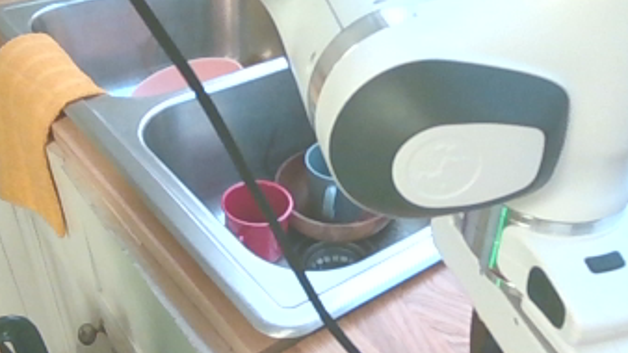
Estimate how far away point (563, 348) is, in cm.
37.2
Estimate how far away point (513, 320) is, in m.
0.438
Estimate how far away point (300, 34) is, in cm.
39.0
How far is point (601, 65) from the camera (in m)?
0.322
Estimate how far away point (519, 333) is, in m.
0.433
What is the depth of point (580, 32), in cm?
31.5
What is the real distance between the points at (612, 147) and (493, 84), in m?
0.079
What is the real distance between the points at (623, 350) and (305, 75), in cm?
21.2
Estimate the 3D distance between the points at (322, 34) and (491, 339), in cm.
25.3
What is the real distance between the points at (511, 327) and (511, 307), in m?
0.013
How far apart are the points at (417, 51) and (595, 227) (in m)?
0.143
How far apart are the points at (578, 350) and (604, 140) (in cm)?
10.6
